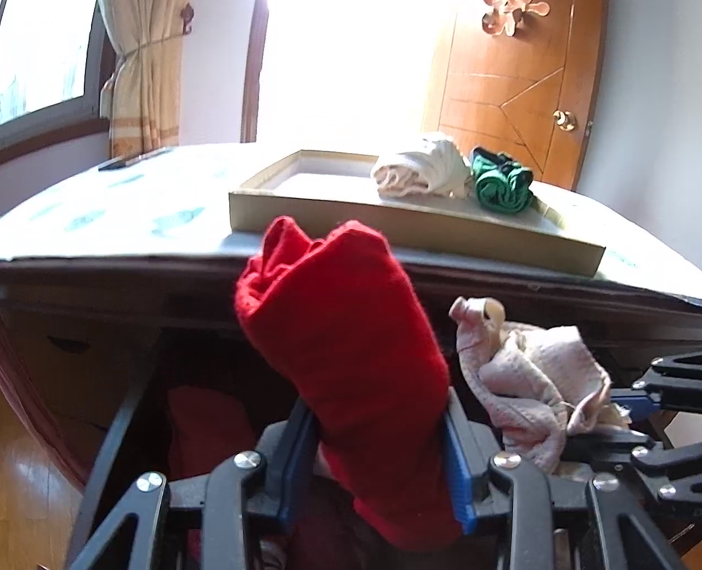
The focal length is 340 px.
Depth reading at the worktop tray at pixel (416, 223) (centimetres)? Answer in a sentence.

In this image, the depth of the worktop tray at pixel (416, 223) is roughly 23.0 cm.

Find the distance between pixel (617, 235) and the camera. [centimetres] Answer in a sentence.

Along the camera's viewing axis, pixel (617, 235) is 41.9 cm out.

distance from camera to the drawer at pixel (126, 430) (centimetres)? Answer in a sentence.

Along the camera's viewing axis, the drawer at pixel (126, 430) is 16.4 cm out.

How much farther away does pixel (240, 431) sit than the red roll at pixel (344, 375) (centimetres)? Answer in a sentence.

Pixel (240, 431) is more remote from the camera than the red roll at pixel (344, 375) by 13.2 cm.

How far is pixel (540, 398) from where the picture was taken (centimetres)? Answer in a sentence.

The camera's distance to pixel (540, 398) comes out to 14.1 cm.

